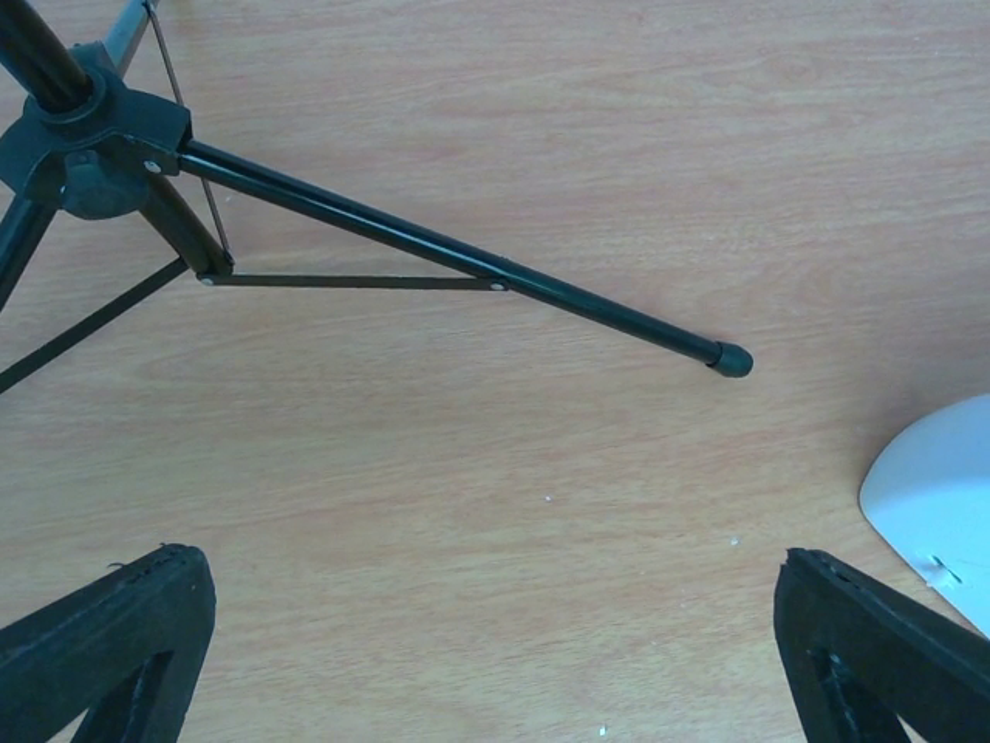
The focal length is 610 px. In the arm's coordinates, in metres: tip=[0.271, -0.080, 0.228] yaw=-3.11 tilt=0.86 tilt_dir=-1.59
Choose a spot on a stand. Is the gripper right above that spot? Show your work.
Stand: pixel (95, 146)
Going straight down, the gripper lands at: (469, 611)
Offset right in the picture ~ -0.137 m
Offset up in the picture ~ 0.145 m
Picture right, in the arm's axes = (cos(yaw), sin(yaw)) = (cos(-3.11), sin(-3.11)) = (-1.000, -0.032)
Picture up, in the arm's axes = (-sin(yaw), cos(yaw)) = (0.032, -1.000)
Move = offset right * picture right + offset up * picture up = -0.137 * (-1.000, -0.032) + 0.145 * (0.032, -1.000) = (0.142, -0.141) m
Goal = tip + move = (0.271, -0.080) + (0.142, -0.141) = (0.413, -0.221) m
Length of the move = sqrt(0.142**2 + (-0.141)**2) = 0.200 m
Lined up (within 0.02 m)? 0.200 >= 0.02, so no
